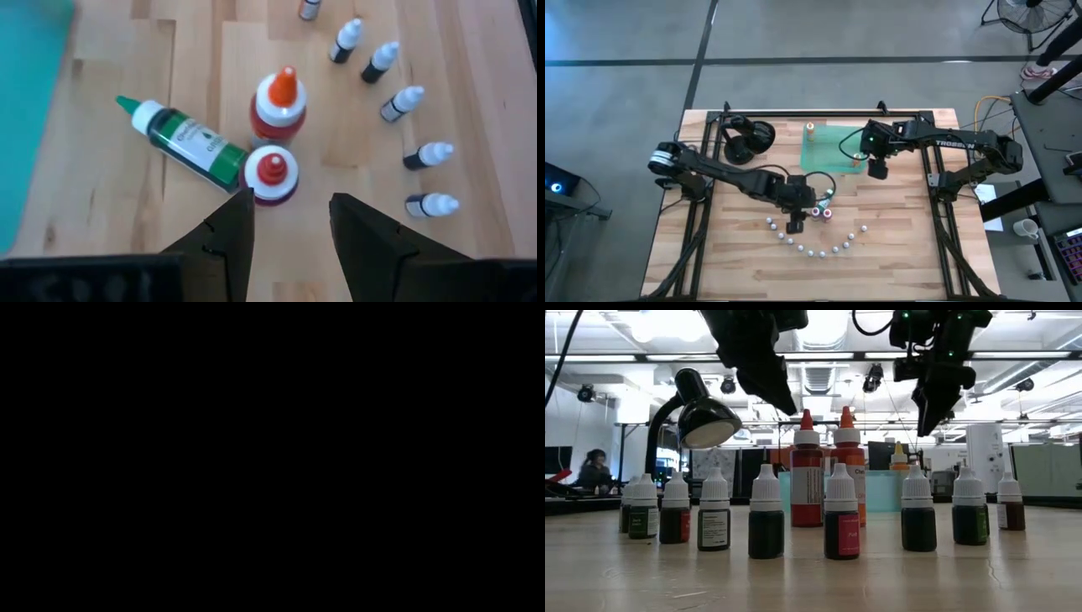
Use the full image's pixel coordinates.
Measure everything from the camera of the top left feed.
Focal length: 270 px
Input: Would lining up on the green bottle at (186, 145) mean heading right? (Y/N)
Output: N
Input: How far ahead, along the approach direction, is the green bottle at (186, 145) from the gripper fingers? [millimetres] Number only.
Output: 91
